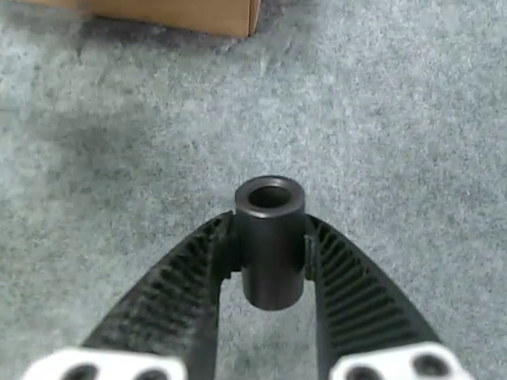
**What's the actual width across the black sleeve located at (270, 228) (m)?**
0.018 m

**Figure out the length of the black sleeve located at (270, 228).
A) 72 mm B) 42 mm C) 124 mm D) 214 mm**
B)

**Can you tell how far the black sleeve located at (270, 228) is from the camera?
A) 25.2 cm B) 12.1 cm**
B)

